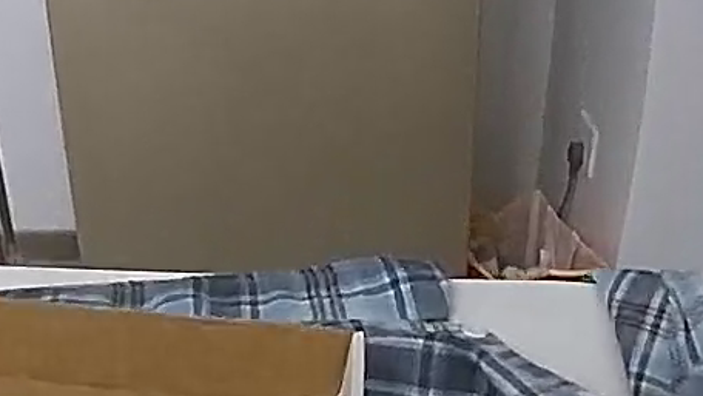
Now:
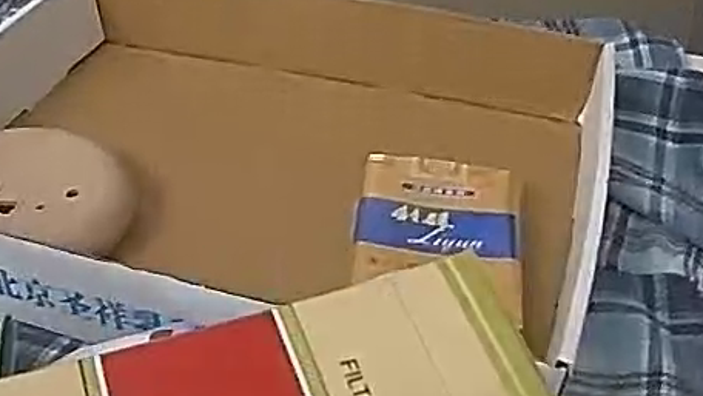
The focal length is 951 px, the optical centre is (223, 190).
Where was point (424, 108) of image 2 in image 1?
out of view
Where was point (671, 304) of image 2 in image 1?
out of view
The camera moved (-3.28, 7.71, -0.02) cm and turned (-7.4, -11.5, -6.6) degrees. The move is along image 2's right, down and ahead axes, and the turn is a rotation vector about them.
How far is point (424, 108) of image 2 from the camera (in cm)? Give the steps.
In image 1: out of view, so can't triangulate
Estimated depth ≈ 39.6 cm
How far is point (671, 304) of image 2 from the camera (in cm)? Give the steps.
In image 1: out of view, so can't triangulate
Estimated depth ≈ 29.5 cm
